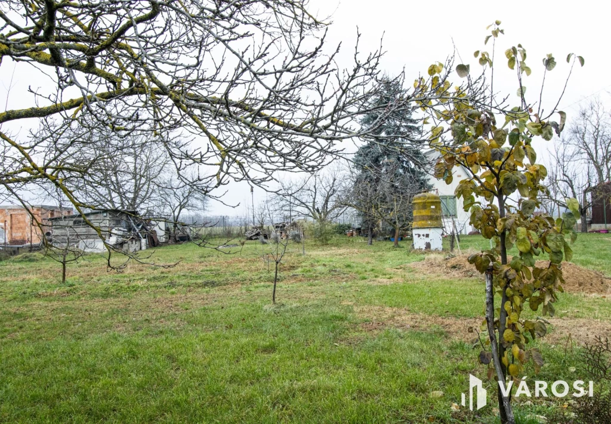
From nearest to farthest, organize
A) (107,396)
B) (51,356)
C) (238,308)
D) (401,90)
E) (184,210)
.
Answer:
1. (401,90)
2. (107,396)
3. (51,356)
4. (238,308)
5. (184,210)

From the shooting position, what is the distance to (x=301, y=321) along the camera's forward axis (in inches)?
222

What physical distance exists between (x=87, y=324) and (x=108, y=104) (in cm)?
413

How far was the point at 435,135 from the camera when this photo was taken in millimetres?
2545

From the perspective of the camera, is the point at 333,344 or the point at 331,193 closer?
the point at 333,344

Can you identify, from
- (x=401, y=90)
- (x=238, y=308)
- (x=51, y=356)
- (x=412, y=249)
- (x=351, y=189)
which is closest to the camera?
(x=401, y=90)

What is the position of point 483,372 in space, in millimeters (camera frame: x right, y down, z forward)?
(1685, 1518, 3602)

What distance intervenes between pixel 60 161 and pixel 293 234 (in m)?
19.1

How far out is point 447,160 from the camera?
8.13 ft

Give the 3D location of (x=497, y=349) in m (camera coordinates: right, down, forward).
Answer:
(1.16, 0.84, 2.31)

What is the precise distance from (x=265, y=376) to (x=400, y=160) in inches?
115

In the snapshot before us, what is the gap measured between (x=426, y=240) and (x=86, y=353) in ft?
43.7

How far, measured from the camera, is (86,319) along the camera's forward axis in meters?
6.37

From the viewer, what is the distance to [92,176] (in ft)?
15.6

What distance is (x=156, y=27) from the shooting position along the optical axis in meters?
3.43

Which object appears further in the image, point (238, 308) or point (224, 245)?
point (238, 308)

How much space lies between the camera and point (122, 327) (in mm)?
5820

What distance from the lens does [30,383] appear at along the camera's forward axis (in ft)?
12.1

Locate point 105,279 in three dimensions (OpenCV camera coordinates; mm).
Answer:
(-5705, 1944, 10883)

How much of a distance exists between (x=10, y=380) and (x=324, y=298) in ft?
16.4

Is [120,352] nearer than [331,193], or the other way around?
[120,352]

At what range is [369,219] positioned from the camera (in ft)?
70.3

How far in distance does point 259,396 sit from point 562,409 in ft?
7.55
